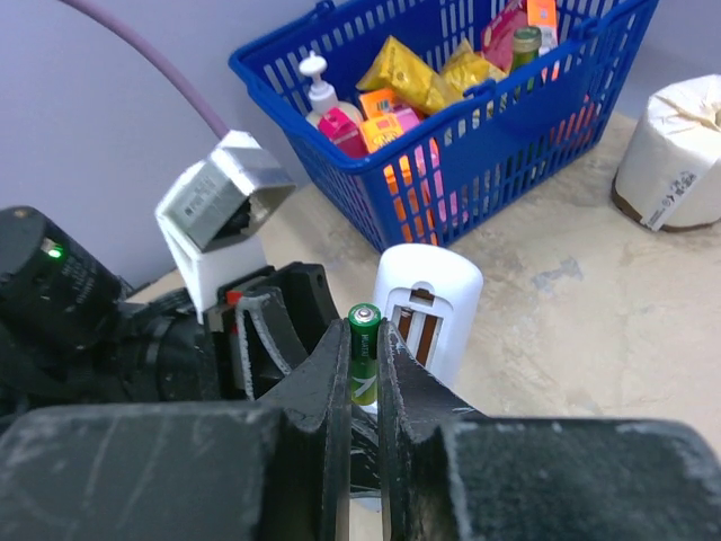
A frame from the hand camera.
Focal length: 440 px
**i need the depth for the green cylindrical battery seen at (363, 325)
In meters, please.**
~0.137 m

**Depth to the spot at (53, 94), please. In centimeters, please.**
~45.0 cm

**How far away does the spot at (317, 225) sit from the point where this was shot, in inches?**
~23.9 in

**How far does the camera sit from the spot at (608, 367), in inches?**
~16.3 in

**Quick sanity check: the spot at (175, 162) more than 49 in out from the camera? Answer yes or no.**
No

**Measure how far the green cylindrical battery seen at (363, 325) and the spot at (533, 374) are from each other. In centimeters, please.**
~34.0 cm

